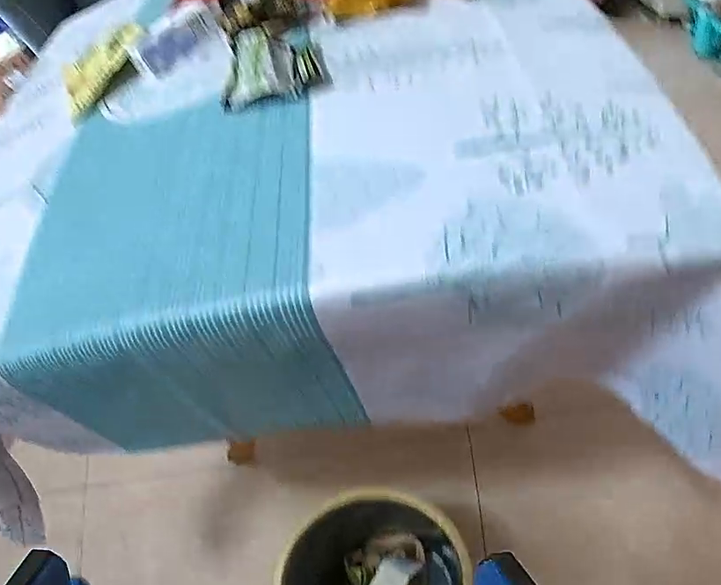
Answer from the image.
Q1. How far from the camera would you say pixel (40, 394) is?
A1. It's 34.9 centimetres away.

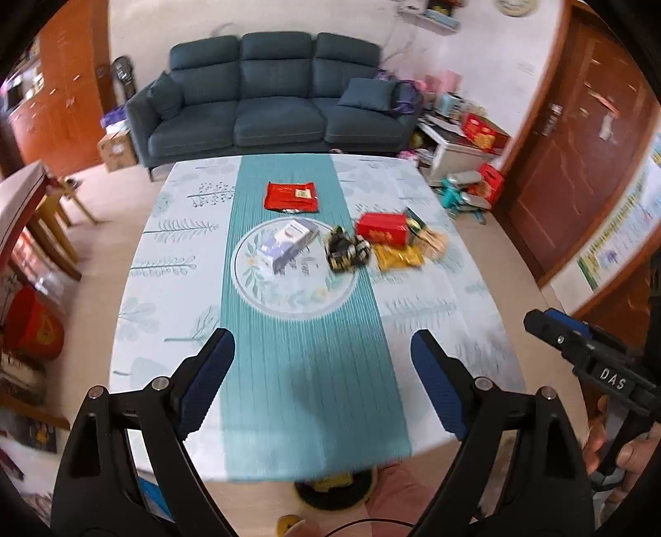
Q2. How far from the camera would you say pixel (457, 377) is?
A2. It's 7.4 centimetres away.

